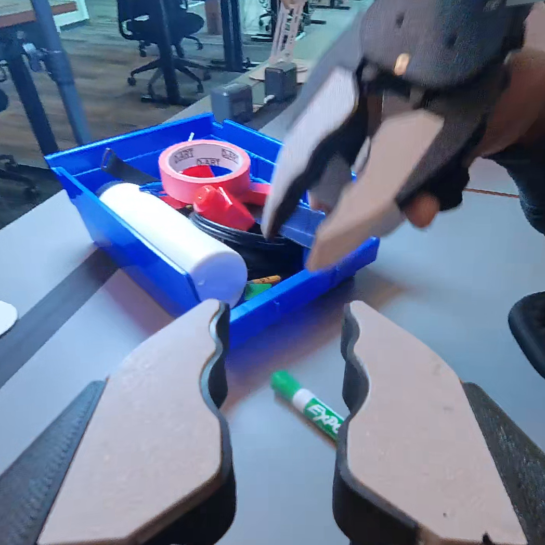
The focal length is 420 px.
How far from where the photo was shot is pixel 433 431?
2.98 inches

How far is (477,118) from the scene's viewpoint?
0.638 feet

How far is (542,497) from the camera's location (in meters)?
0.062

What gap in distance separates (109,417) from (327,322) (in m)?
0.335

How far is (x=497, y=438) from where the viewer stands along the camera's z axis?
0.074 metres

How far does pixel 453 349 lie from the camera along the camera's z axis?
0.369 metres

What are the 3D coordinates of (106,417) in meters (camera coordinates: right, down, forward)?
(-0.033, 0.030, 0.080)

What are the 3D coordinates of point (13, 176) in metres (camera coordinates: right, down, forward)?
(-1.231, -0.415, 2.140)

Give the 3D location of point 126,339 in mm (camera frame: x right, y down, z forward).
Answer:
(-137, 69, 394)

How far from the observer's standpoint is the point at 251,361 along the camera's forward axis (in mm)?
366

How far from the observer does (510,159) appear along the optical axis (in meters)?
0.279

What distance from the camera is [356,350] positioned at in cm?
10.0

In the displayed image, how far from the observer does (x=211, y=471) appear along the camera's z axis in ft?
0.223
